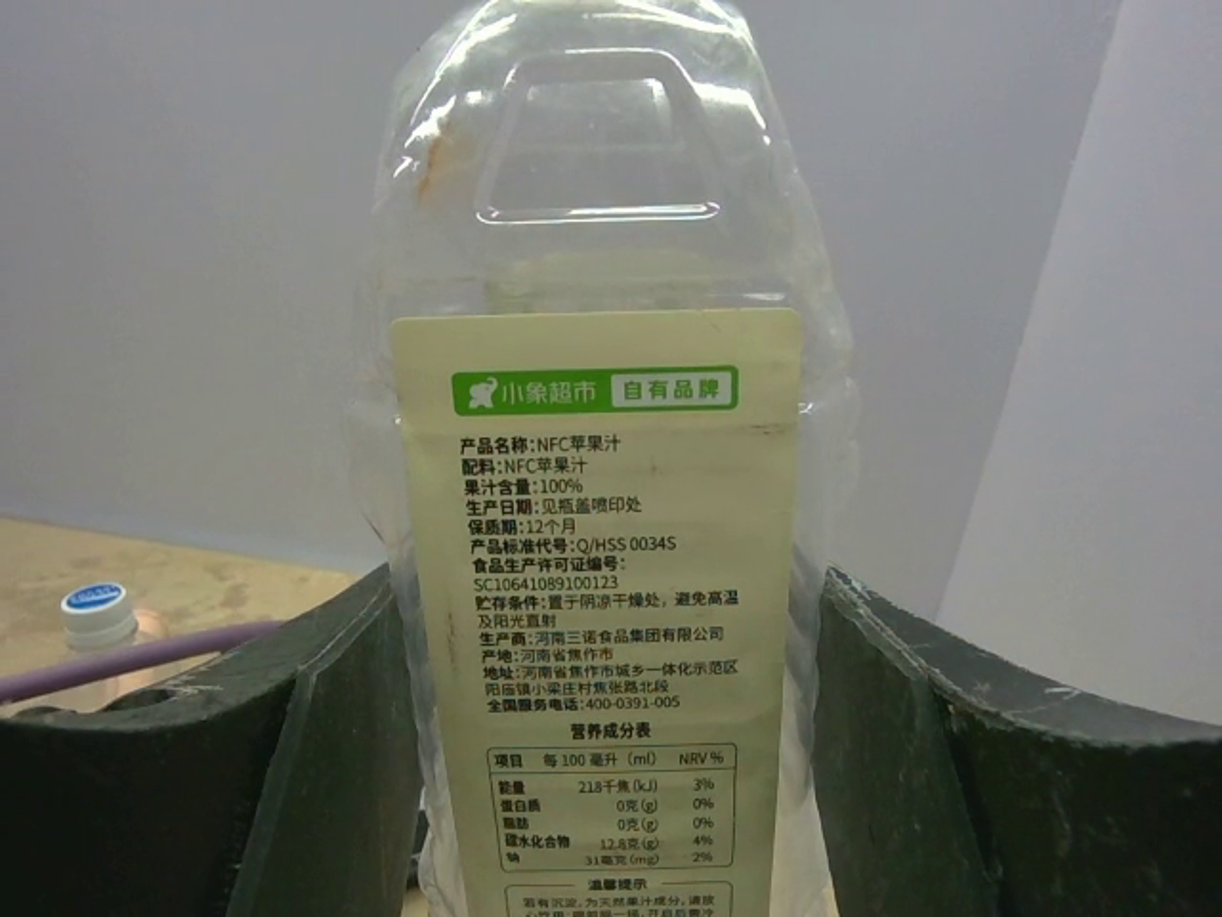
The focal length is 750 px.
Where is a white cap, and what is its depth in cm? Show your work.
Location: (100, 619)
Edges: (90, 585), (106, 648)
Apparent size = sqrt((106 - 90)**2 + (648 - 585)**2) = 65 px
Physical size ~ 3.5 cm
Distance from the camera = focal length * physical size / apparent size = 750 * 3.5 / 65 = 40.4 cm
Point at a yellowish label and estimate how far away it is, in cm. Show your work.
Location: (600, 459)
Edges: (424, 613), (785, 613)
Apparent size = 785 - 424 = 361 px
Physical size ~ 4.9 cm
Distance from the camera = focal length * physical size / apparent size = 750 * 4.9 / 361 = 10.2 cm
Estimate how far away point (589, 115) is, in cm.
9.7
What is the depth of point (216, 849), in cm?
6.3
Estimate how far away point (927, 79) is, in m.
0.647
